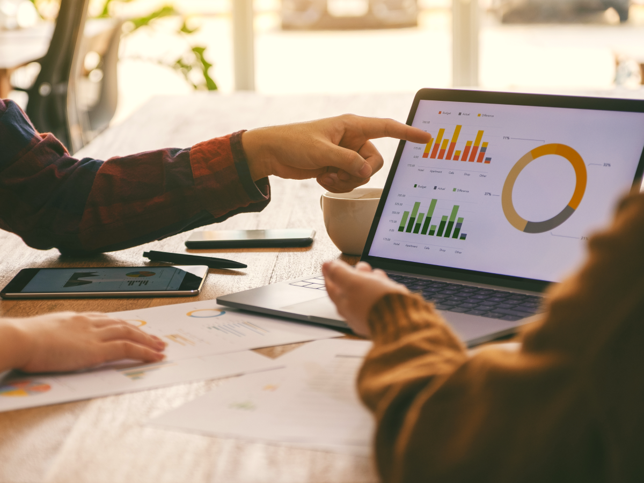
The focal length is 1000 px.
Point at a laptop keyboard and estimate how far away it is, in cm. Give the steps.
Pixel: (460, 298)
Edges: (292, 283), (541, 308)
Apparent size = √((541 - 292)² + (308 - 283)²) = 250 px
Real size ≈ 21.1 cm
Distance from the camera = focal length × real size / apparent size = 1000 × 21.1 / 250 = 84.4 cm
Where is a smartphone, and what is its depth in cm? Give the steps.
Pixel: (250, 238)
Edges: (185, 242), (314, 235)
Apparent size = √((314 - 185)² + (242 - 235)²) = 129 px
Real size ≈ 13.9 cm
Distance from the camera = focal length × real size / apparent size = 1000 × 13.9 / 129 = 107.8 cm
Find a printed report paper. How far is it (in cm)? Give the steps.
Pixel: (218, 329)
Edges: (112, 313), (342, 335)
Apparent size = √((342 - 112)² + (335 - 313)²) = 231 px
Real size ≈ 18.9 cm
Distance from the camera = focal length × real size / apparent size = 1000 × 18.9 / 231 = 81.8 cm
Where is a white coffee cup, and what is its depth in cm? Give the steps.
Pixel: (350, 217)
Edges: (342, 251), (358, 188)
Apparent size = √((358 - 342)² + (251 - 188)²) = 65 px
Real size ≈ 6.7 cm
Distance from the camera = focal length × real size / apparent size = 1000 × 6.7 / 65 = 103.1 cm
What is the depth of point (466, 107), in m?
0.94
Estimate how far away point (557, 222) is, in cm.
85.5
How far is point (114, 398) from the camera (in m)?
0.72
